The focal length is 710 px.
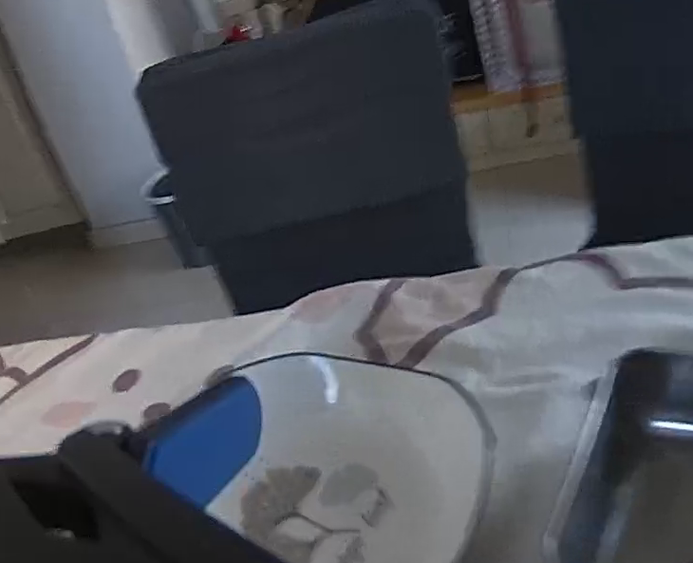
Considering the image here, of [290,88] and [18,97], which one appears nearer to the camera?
[290,88]

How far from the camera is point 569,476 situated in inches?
10.94

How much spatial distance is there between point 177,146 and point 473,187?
49.80 inches

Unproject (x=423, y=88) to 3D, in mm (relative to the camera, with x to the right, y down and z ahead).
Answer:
(89, -230, 823)

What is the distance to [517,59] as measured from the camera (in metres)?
1.845

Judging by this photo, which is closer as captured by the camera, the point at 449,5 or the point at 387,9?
the point at 387,9

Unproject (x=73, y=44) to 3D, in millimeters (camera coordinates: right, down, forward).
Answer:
(-881, -706, 2011)

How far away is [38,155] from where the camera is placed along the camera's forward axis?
232.7 cm

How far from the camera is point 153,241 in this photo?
236.8 centimetres

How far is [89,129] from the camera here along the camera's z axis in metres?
2.194

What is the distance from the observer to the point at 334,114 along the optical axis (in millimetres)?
846

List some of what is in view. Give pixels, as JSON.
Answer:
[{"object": "white bowl", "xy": [359, 483]}, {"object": "dark metal rectangular tray", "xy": [644, 474]}]

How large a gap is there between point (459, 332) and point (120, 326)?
5.844 ft

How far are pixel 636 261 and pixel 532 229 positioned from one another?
4.581 feet

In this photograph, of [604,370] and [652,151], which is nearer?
[604,370]

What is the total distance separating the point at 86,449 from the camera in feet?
0.286

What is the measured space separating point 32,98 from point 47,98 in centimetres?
6.8

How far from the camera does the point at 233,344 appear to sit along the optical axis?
46.6cm
